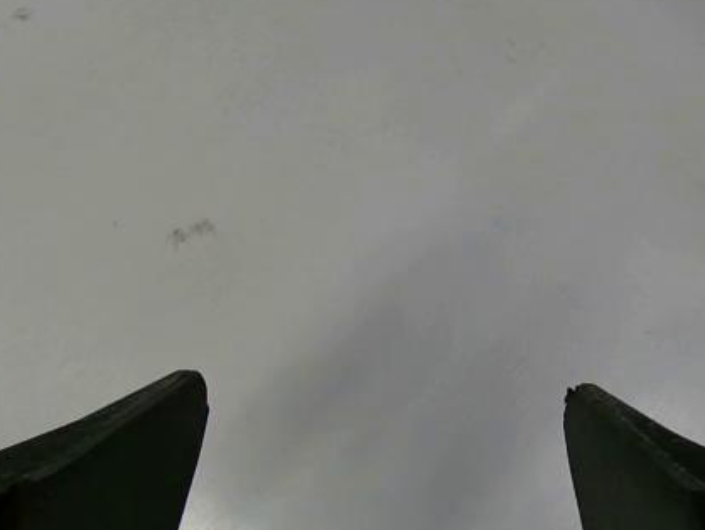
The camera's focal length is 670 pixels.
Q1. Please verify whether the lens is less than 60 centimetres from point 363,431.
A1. yes

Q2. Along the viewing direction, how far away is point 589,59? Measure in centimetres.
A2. 46.6 centimetres

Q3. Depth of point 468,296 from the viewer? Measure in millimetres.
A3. 404 millimetres

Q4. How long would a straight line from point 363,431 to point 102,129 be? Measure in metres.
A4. 0.234 metres

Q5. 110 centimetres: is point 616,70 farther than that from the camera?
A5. no

